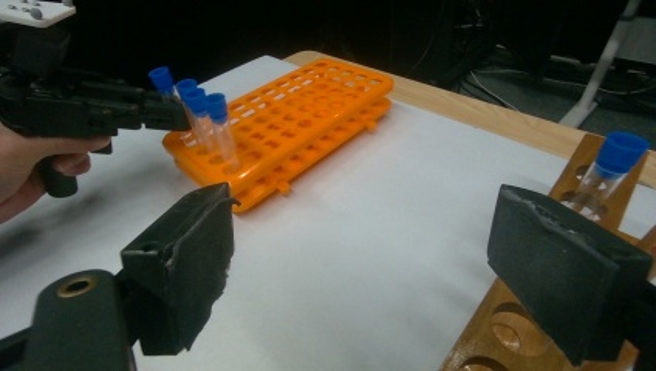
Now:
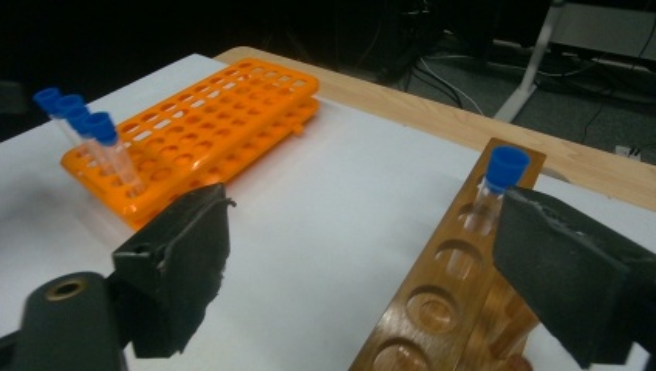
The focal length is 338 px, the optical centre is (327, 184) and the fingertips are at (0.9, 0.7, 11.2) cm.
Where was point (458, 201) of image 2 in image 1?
[559, 188]
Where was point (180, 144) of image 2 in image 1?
[265, 132]
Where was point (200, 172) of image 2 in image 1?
[284, 158]
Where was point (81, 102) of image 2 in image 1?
[195, 85]
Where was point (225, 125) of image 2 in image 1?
[305, 118]
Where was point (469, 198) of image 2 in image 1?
[570, 186]
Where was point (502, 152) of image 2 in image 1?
[616, 136]
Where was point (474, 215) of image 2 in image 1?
[574, 204]
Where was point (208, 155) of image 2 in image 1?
[291, 143]
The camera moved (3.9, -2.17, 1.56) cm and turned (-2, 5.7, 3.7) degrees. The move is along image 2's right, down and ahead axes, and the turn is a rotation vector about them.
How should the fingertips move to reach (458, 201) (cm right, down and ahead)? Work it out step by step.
Same point in image 1: (559, 188)
Lens distortion: small
Corrected for the turn = (559, 188) rotated by (2, -5.7, -3.7) degrees = (512, 163)
Disparity in x = 512 - 458 = 54 px
Pixels from centre = 512 - 327 = 185 px
Depth = (focal length * move right - pixels from centre * move ahead) / disparity = (338 * 3.9 - 185 * 1.56) / 54 = (1318.2 - 288.6) / 54 = 1029.6 / 54 = 19.1 cm
Right of the camera = (x - centre x) * depth / focal length = (458 - 327) * 19.1 / 338 = 7.4 cm
Down from the camera = (y - centre y) * depth / focal length = (201 - 184) * 19.1 / 338 = 1.0 cm
From the fingertips = (right, down, depth) - fingertips = (7.4, 1.0, 19.1) - (0.9, 0.7, 11.2) = (6.5, 0.3, 7.9) cm
Between the fingers? no
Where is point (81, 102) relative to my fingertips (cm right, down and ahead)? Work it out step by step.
Same point in image 1: (195, 85)
Lens distortion: small
Corrected for the turn = (195, 85) rotated by (2, -5.7, -3.7) degrees = (146, 77)
Disparity in x = 146 - 81 = 65 px
Pixels from centre = 146 - 327 = -181 px
Depth = (focal length * move right - pixels from centre * move ahead) / disparity = (338 * 3.9 - (-181) * 1.56) / 65 = (1318.2 - (-282.36)) / 65 = 1600.56 / 65 = 24.6 cm
Right of the camera: about -18.1 cm
Down from the camera: about -6.1 cm
From the fingertips = (right, down, depth) - fingertips = (-18.1, -6.1, 24.6) - (0.9, 0.7, 11.2) = (-19.0, -6.8, 13.4) cm
Between the fingers? no
